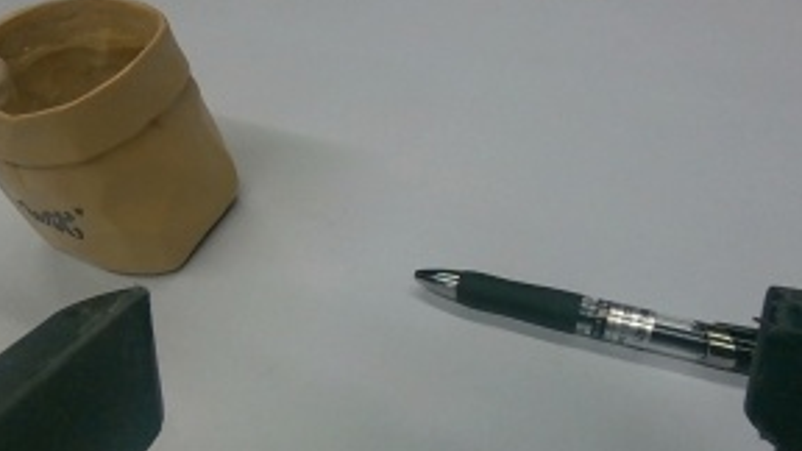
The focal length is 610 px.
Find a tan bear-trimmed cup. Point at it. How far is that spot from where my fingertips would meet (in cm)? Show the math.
Where the fingertips would meet: pixel (442, 303), depth ≈ 11.2 cm
Tan bear-trimmed cup: pixel (101, 148), depth ≈ 18.2 cm
Forward = object depth − fingertip depth = 18.2 − 11.2 = 7.0 cm
Right of the fingertips ≈ -9.7 cm
Down from the fingertips ≈ -4.3 cm
Distance = √(forward² + right² + down²) = √(7.0² + (-9.7)² + (-4.3)²) = 12.7 cm
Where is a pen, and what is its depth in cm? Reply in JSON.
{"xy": [717, 346], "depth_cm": 16.6}
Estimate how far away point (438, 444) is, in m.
0.17
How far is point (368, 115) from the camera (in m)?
0.27
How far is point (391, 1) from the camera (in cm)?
33.9
